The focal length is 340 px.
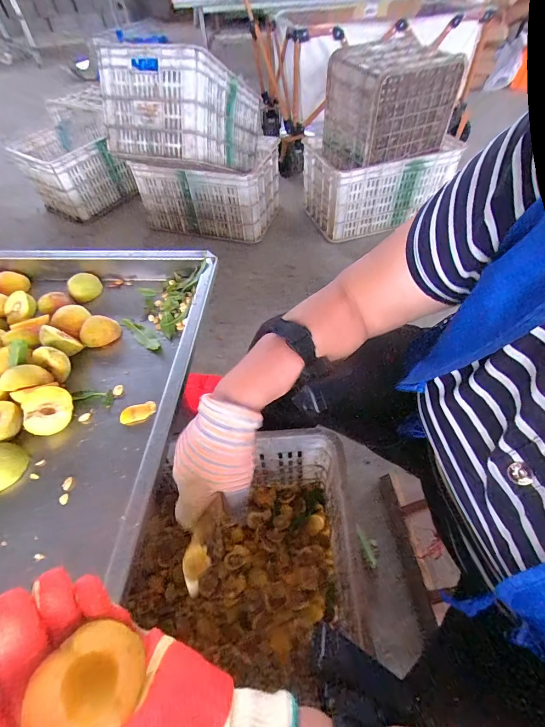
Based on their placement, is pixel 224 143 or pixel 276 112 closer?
pixel 224 143

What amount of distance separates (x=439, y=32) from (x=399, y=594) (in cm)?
206.7

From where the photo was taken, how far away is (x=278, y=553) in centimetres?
63.4

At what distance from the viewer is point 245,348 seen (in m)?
1.136

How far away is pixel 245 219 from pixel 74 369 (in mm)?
1065

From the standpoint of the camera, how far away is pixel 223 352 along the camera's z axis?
1081 mm

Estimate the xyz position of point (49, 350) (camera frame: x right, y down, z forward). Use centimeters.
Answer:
(-32.1, -1.9, 49.1)

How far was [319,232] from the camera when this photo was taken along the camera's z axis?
4.846 feet

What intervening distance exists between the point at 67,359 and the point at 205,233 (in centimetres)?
116.2

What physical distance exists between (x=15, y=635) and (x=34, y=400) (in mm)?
317

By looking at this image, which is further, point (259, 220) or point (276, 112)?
point (276, 112)

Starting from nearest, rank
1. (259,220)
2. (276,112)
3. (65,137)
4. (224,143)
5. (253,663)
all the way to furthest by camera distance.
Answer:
(253,663) → (224,143) → (259,220) → (65,137) → (276,112)

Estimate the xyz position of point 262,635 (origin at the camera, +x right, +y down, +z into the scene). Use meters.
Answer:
(-0.016, 0.459, 0.575)

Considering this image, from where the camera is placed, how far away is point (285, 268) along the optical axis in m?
1.437

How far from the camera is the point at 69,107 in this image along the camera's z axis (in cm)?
157.4

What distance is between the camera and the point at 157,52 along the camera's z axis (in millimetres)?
914

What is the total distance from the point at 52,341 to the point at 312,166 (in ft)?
4.020

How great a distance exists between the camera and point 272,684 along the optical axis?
0.531 meters

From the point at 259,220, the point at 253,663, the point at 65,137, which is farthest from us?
the point at 65,137

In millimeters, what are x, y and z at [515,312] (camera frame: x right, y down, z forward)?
(156, -33, 220)

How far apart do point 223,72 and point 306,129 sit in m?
0.730

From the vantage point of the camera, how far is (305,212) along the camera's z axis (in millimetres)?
1524

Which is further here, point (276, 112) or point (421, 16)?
point (276, 112)
